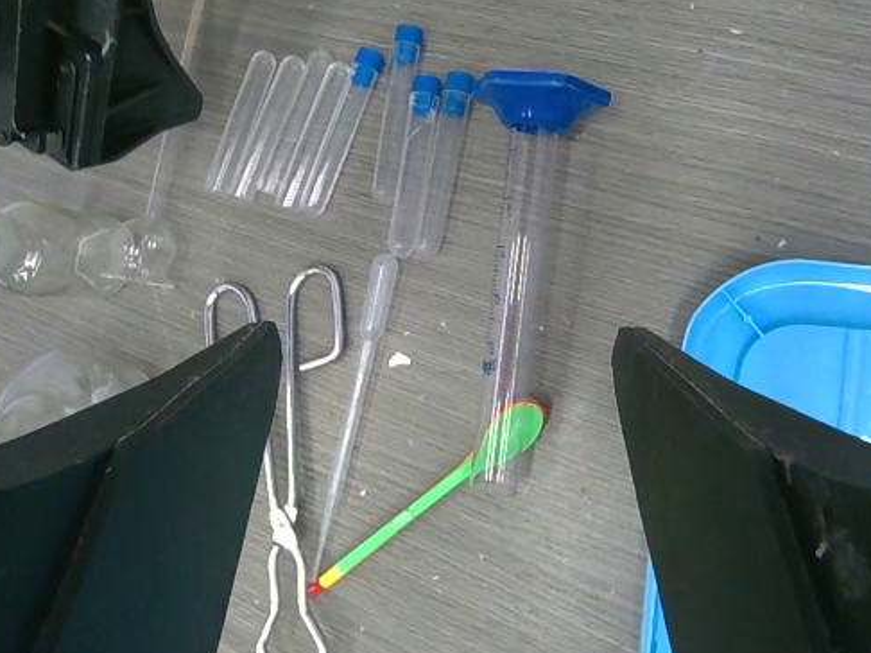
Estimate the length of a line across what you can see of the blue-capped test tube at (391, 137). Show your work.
Actual size: about 8.4 cm
Opposite edges: (381, 201), (411, 24)
Size in the image = sqrt((411 - 381)^2 + (201 - 24)^2) = 180 px
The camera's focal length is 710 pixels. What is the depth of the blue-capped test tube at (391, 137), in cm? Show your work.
Distance = focal length * actual size / size in the image = 710 * 8.4 / 180 = 33.1 cm
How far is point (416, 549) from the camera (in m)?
0.313
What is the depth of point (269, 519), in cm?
33.8
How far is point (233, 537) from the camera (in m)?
0.122
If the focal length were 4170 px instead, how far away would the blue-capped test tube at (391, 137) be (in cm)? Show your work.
Distance = focal length * actual size / size in the image = 4170 * 8.4 / 180 = 194.6 cm
